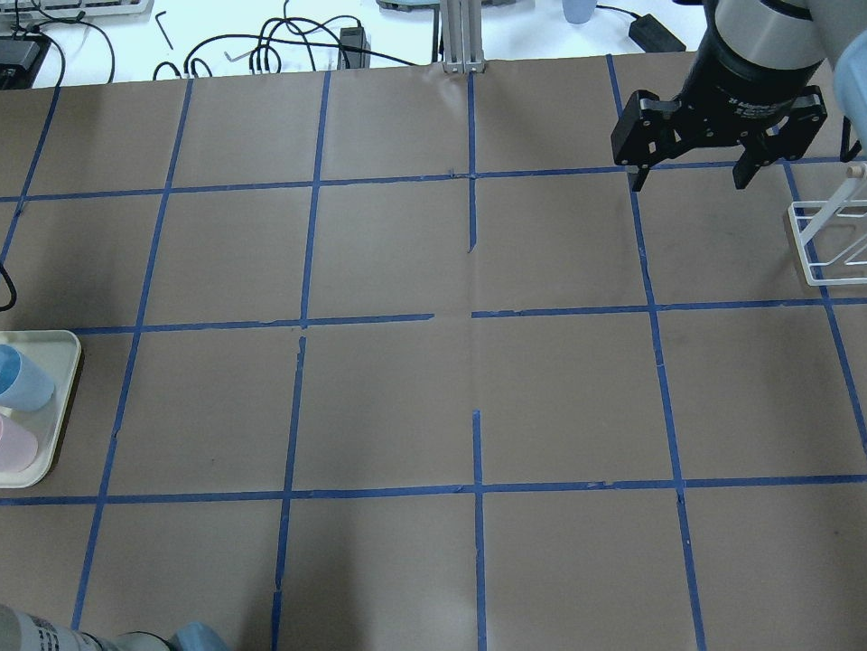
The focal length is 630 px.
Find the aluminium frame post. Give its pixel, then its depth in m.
(462, 44), 1.010 m
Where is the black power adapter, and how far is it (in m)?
(646, 31), 1.170 m
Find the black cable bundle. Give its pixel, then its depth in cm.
(270, 39), 118.7 cm
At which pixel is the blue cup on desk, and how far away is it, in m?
(574, 11), 1.195 m
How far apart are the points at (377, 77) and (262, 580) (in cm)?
80.7
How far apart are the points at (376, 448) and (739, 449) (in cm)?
45.9
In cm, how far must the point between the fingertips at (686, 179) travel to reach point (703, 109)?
12.7
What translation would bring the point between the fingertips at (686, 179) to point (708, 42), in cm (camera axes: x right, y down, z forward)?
-3.9, -5.6, -14.8
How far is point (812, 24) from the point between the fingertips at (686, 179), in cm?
21.4
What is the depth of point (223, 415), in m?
0.842
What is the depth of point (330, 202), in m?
0.981
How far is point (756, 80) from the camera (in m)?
0.402
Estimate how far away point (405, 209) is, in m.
0.962
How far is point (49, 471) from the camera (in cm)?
82.3
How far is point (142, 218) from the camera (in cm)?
98.7
